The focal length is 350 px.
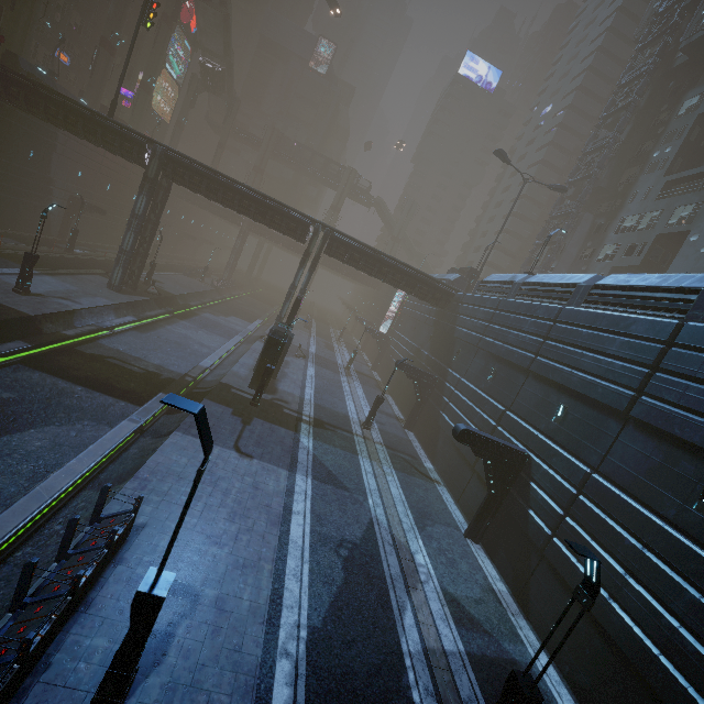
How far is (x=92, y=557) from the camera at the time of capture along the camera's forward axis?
7656mm

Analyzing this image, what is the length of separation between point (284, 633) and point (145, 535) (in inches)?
175

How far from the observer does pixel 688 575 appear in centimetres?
916

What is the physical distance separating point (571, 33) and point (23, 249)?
94597 mm

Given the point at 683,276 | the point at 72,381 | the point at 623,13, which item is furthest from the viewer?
the point at 623,13

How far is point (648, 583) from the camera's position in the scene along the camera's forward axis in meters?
9.88

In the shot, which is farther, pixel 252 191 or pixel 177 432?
pixel 252 191

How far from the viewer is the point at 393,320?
46438 millimetres

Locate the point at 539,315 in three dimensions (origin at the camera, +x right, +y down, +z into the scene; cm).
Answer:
(1019, -200, 1912)

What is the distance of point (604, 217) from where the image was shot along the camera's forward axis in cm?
3866

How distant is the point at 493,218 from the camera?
2685 inches

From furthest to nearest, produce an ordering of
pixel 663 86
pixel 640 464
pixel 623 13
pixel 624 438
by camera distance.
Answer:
1. pixel 623 13
2. pixel 663 86
3. pixel 624 438
4. pixel 640 464

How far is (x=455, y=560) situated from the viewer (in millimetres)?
14547

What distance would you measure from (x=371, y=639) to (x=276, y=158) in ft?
267

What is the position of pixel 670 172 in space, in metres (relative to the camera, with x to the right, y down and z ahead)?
(30.22, -17.07, 33.41)

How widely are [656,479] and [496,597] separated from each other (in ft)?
23.5

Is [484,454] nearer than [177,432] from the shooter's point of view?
No

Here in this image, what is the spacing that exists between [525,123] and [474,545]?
8360 cm

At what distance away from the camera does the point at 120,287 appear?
28922mm

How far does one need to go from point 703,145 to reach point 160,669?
50.9 meters

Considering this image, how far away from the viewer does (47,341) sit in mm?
17562

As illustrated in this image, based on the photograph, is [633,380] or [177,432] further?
[177,432]

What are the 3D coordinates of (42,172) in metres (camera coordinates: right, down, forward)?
(-29.85, -17.34, 33.94)
